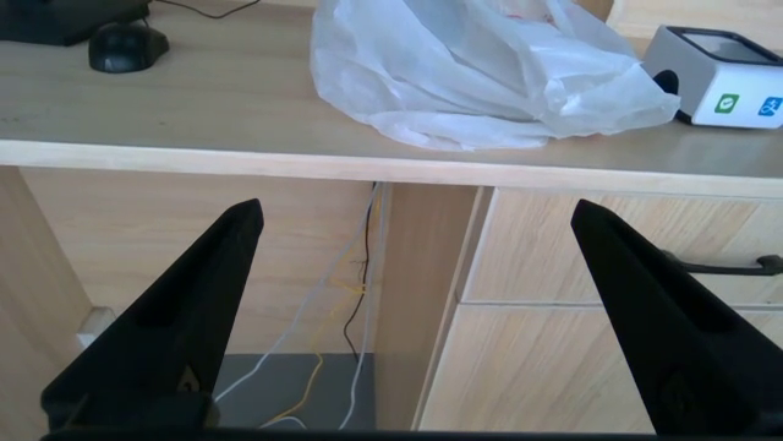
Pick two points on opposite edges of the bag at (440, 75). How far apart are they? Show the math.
Physical span ≈ 24.3 cm
Endpoints: (312, 75), (647, 75)
Span in the image = 647 - 312 = 335 px
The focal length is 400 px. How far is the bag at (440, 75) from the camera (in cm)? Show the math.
Distance from the camera = focal length · physical span / span in the image = 400 · 24.3 / 335 = 29.0 cm
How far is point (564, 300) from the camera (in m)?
0.39
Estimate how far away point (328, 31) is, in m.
0.31
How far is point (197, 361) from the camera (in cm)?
8.2
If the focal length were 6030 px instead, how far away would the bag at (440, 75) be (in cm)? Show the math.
Distance from the camera = focal length · physical span / span in the image = 6030 · 24.3 / 335 = 437.4 cm
